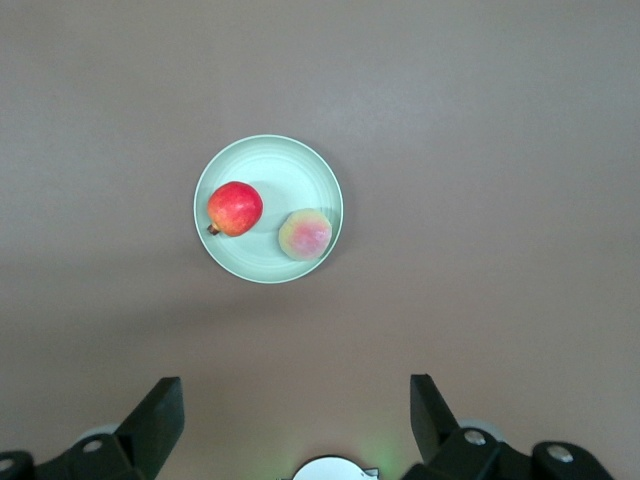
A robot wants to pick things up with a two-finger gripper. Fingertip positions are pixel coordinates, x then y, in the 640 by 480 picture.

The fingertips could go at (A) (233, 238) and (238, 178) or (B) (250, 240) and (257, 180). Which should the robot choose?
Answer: A

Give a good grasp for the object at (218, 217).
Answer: [[219, 180], [250, 235]]

